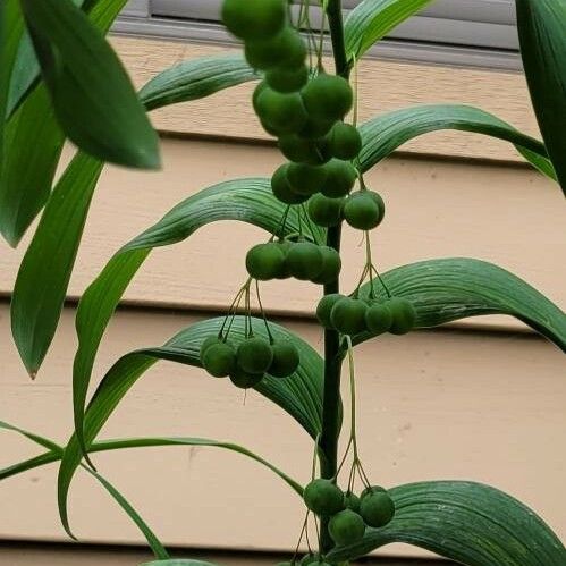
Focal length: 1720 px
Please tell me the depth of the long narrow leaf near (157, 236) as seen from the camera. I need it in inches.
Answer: Roughly 22 in.
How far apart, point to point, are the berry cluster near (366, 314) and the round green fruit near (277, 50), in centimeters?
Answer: approx 15 cm
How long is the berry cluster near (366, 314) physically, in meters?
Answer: Roughly 0.03 m.
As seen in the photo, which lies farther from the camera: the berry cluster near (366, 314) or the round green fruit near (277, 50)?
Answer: My answer is the berry cluster.
